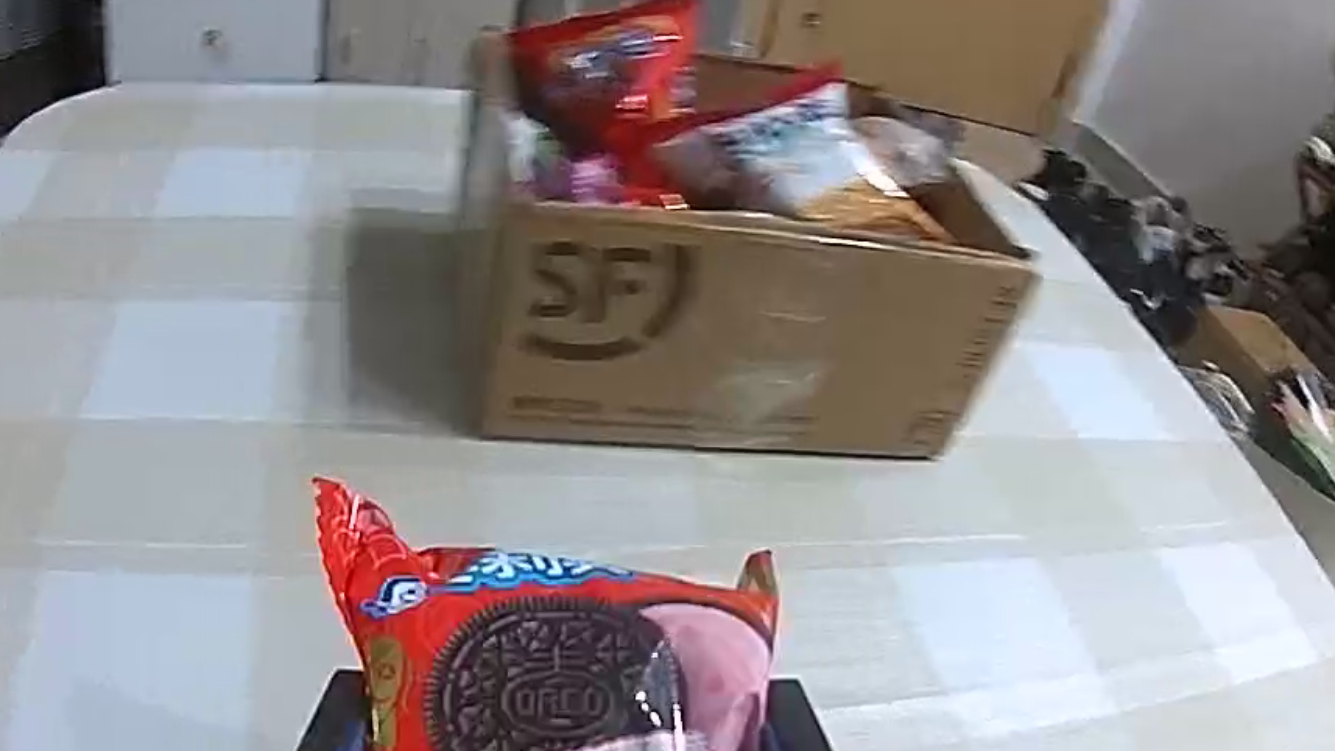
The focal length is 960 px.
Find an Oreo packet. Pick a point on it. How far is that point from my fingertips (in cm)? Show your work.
Where the fingertips would meet: pixel (569, 702), depth ≈ 13.1 cm
Oreo packet: pixel (555, 720), depth ≈ 11.1 cm
Forward = object depth − fingertip depth = 11.1 − 13.1 = -2.0 cm
Right of the fingertips ≈ -0.2 cm
Down from the fingertips ≈ -0.3 cm
Straight-line distance = √(forward² + right² + down²) = √((-2.0)² + (-0.2)² + (-0.3)²) = 2.0 cm
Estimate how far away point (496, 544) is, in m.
0.368
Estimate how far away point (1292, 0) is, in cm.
181.5
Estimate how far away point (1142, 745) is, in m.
0.329
